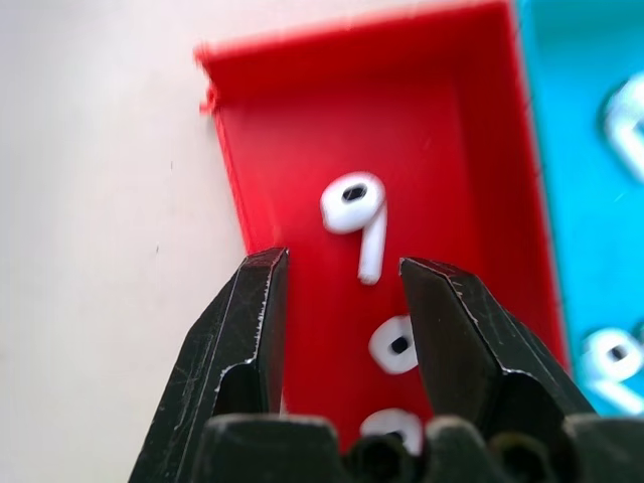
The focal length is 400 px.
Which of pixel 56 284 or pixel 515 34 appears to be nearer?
pixel 515 34

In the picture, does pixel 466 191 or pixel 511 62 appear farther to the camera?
pixel 466 191

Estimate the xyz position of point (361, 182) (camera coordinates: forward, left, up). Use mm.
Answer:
(106, -12, 16)

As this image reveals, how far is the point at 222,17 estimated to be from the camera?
0.352 feet

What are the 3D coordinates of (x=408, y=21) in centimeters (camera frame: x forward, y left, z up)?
(8.2, -1.9, 4.6)

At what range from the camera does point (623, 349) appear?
0.376 feet

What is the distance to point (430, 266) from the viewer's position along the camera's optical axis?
91mm

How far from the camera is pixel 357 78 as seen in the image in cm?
10.8

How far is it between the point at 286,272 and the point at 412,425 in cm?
5.5

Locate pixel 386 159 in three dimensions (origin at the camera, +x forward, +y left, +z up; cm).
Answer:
(11.1, -2.0, 2.3)

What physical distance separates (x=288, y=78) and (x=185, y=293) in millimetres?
65

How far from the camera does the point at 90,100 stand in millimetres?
109

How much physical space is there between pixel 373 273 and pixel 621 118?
0.083 metres

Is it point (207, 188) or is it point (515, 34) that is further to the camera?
point (207, 188)

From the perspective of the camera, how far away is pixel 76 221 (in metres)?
0.110

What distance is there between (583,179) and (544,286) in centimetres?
4.6

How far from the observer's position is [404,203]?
112mm

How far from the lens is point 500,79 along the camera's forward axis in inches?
3.55

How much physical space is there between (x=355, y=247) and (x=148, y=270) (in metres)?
0.059

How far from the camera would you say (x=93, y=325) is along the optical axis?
0.368 feet

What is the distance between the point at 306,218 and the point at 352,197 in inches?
0.57
